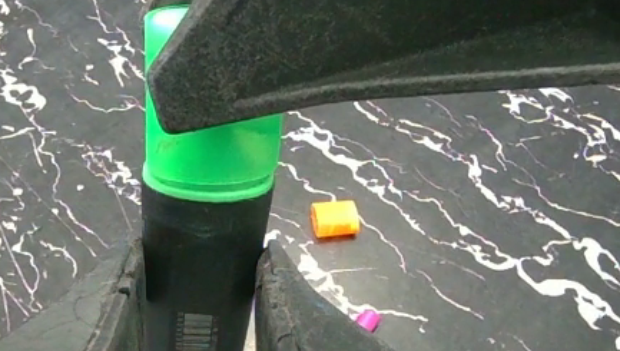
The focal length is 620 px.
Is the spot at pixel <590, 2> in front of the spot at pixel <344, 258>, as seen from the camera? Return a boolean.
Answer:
true
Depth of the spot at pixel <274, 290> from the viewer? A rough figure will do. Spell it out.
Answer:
four inches
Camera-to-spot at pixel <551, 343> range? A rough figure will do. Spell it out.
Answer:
eighteen inches
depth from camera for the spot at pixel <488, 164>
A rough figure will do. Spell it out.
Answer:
twenty-one inches
